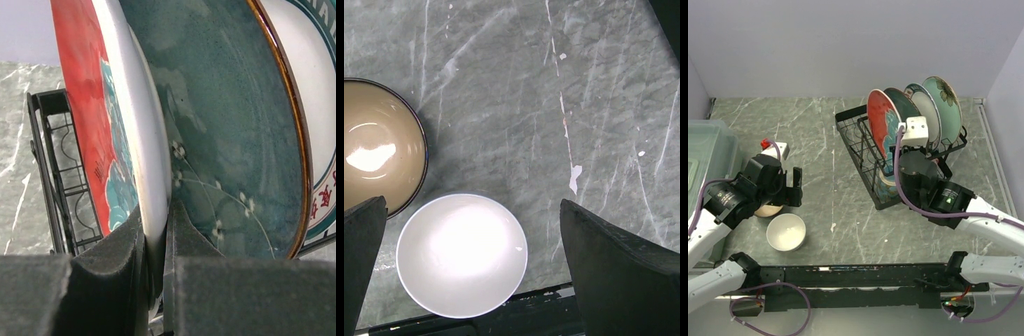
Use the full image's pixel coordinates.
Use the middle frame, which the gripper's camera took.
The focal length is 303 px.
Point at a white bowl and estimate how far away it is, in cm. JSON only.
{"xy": [462, 255], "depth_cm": 31.9}
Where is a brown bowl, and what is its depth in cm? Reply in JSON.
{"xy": [353, 147], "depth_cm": 29.7}
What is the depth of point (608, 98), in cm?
33.4
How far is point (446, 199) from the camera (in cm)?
27.0
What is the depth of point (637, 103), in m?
0.34
